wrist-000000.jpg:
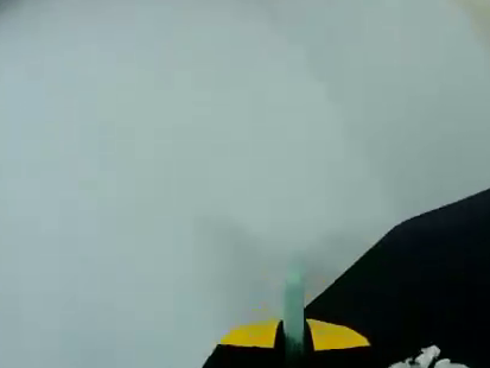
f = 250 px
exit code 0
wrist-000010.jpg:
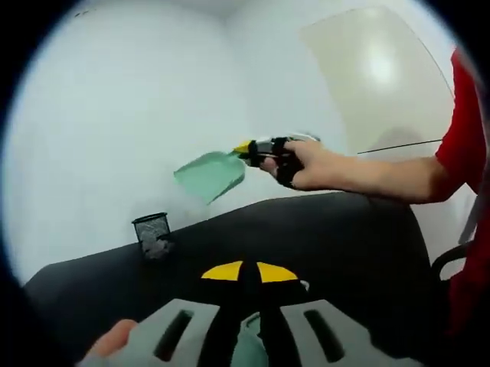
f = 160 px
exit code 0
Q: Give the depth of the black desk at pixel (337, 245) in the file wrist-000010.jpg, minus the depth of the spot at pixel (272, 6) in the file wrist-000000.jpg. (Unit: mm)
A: -586 millimeters
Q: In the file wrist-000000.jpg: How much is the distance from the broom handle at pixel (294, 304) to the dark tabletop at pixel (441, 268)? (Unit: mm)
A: approximately 337 millimeters
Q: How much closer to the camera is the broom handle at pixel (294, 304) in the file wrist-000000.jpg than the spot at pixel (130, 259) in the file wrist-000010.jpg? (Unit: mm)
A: 191 millimeters
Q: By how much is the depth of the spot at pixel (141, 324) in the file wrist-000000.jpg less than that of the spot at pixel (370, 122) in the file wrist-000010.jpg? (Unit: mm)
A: 82 millimeters
